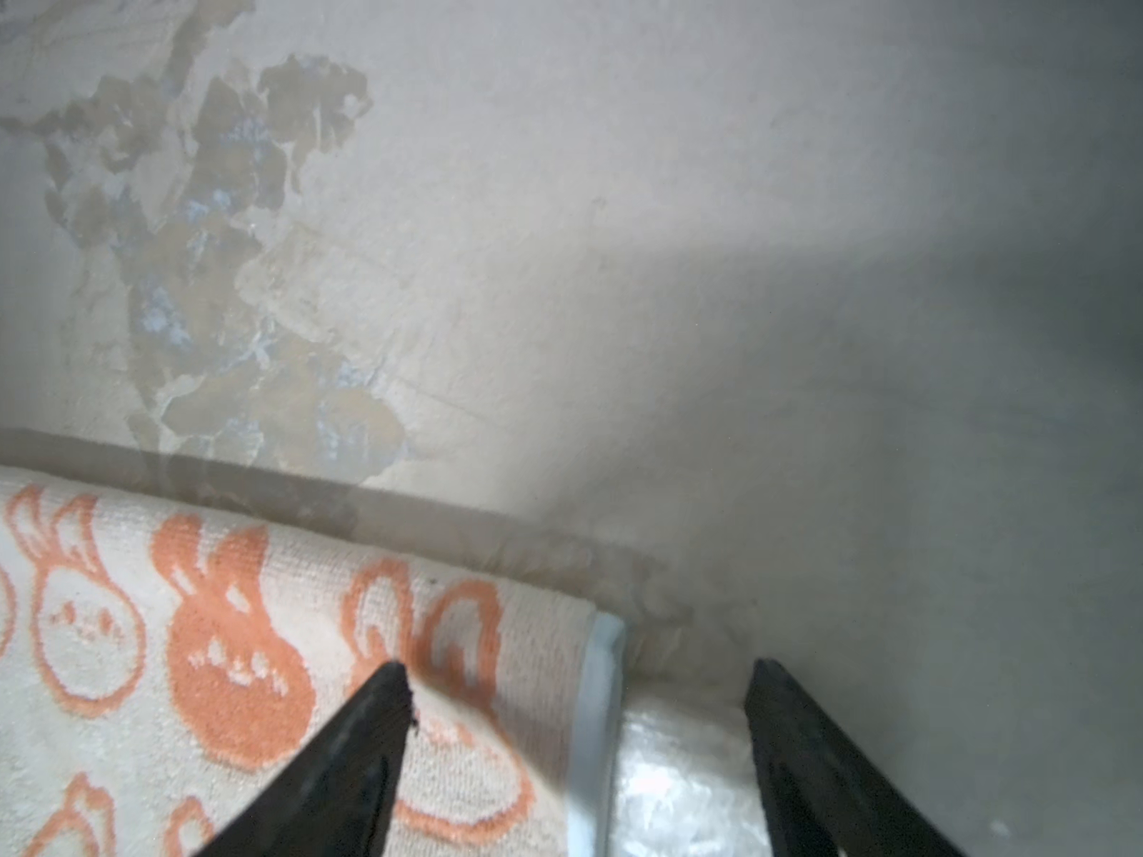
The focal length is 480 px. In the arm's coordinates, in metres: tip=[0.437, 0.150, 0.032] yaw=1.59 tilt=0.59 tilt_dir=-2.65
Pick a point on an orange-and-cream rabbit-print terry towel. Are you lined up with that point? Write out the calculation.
Orange-and-cream rabbit-print terry towel: at (136, 644)
Going straight down, the gripper lands at: (573, 697)
Offset right in the image ≈ -0.135 m
Offset up in the image ≈ -0.007 m (measured parallel to the ground, though from here the point appears above the landing spot)
Image right, in the arm's axes = (cos(yaw), sin(yaw)) = (cos(1.59), sin(1.59)) = (-0.019, 1.000)
Image up, in the arm's axes = (-sin(yaw), cos(yaw)) = (-1.000, -0.019)
Move = offset right × image right + offset up × image up = -0.135 × (-0.019, 1.000) + (-0.007) × (-1.000, -0.019) = (0.010, -0.135) m
Target = tip + move = (0.437, 0.150) + (0.010, -0.135) = (0.447, 0.015) m
Distance to move = √(0.010² + (-0.135)²) = 0.135 m
Lined up (within 0.02 m)? 0.135 ≥ 0.02, so no
